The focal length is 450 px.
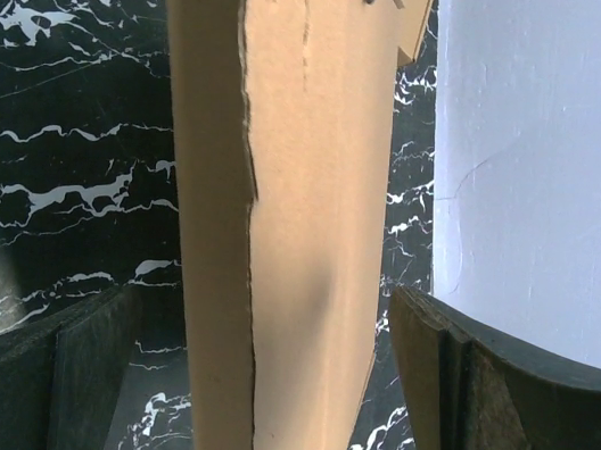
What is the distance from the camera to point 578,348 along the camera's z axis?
0.484 m

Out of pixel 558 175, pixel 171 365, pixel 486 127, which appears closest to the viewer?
pixel 171 365

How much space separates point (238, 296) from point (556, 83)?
0.490 m

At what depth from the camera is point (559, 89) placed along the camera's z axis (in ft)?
1.546

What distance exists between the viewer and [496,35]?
0.506 m

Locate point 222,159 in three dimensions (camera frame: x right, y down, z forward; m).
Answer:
(-0.017, -0.014, 0.097)

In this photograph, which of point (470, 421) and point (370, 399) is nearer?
point (470, 421)

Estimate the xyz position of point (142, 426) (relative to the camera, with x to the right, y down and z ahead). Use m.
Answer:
(-0.112, 0.144, 0.307)

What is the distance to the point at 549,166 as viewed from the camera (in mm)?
486

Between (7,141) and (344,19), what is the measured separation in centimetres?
20.0

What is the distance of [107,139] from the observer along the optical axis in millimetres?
278

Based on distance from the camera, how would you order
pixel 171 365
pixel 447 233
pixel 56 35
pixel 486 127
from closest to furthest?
pixel 56 35 < pixel 171 365 < pixel 486 127 < pixel 447 233

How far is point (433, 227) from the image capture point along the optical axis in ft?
1.821

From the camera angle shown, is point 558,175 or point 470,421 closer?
point 470,421

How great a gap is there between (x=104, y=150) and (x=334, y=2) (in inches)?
7.70

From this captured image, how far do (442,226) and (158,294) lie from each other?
375mm

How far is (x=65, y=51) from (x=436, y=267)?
0.461m

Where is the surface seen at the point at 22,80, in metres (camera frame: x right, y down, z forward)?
(-0.154, -0.080, 0.243)

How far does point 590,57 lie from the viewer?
1.483 feet

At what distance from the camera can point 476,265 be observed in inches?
21.64

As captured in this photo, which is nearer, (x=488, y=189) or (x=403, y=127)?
(x=403, y=127)

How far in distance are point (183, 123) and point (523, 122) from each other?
48.9 cm

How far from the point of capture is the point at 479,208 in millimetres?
540
